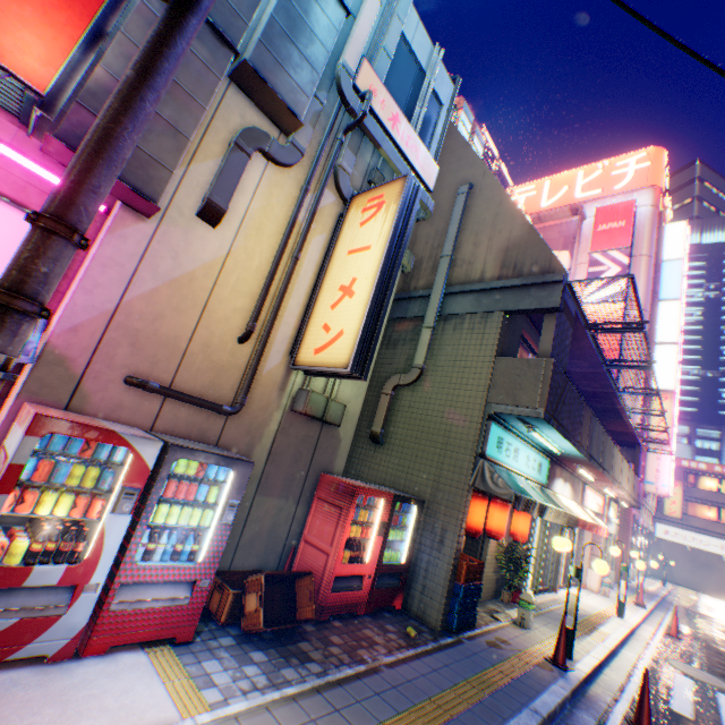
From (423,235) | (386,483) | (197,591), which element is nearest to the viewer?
(197,591)

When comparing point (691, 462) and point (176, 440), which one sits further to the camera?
point (691, 462)

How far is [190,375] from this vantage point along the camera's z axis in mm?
4973

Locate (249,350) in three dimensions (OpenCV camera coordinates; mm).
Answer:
(-1742, -184, 5602)

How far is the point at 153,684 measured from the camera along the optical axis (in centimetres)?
338

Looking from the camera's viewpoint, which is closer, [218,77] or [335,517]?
[218,77]

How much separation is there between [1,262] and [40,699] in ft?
13.5

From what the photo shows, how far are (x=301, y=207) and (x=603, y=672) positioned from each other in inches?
428

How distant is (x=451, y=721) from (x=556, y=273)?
24.9ft

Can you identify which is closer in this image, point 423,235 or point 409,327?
point 409,327

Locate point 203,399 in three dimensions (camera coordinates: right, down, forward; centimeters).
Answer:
(-216, 50, 492)

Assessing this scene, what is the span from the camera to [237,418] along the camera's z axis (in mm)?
5488

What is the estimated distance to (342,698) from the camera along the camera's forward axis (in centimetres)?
398

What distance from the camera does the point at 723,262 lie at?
6800 centimetres

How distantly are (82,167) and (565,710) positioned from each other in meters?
8.62

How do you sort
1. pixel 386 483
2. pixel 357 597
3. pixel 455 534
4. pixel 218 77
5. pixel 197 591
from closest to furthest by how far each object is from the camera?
pixel 197 591
pixel 218 77
pixel 357 597
pixel 455 534
pixel 386 483

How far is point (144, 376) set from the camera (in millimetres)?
4559

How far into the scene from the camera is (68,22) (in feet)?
12.3

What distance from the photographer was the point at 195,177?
4930 millimetres

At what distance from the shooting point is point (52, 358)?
3912 mm

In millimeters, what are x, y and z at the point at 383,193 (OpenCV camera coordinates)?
(348, -2816, 6027)

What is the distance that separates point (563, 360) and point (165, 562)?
8220 mm

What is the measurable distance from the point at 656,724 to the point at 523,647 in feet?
6.79
